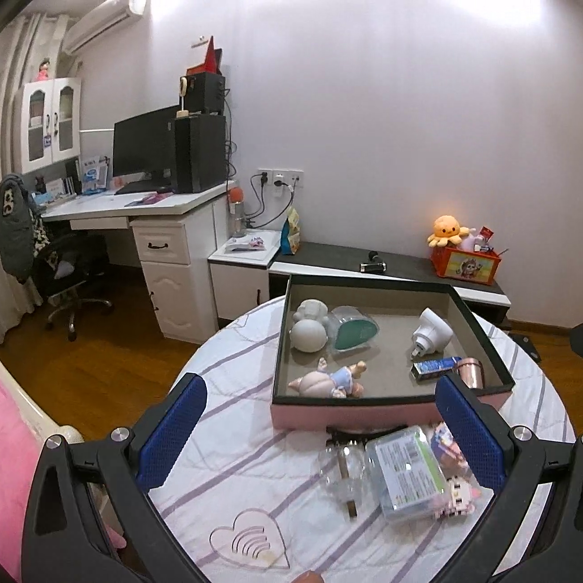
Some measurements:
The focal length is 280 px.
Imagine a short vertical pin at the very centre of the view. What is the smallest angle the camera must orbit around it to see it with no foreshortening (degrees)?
33
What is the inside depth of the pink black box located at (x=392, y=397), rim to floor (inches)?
2.0
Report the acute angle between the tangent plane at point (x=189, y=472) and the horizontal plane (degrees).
0
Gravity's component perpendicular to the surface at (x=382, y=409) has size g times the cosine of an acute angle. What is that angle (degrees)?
85
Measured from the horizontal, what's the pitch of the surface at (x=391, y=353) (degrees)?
2
